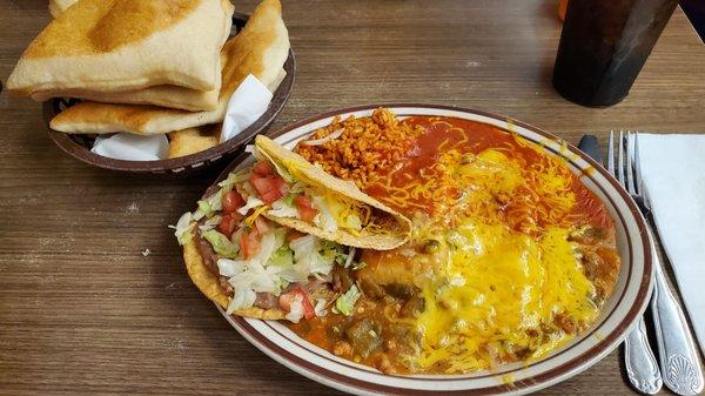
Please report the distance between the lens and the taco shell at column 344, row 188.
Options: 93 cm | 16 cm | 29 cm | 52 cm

52 cm

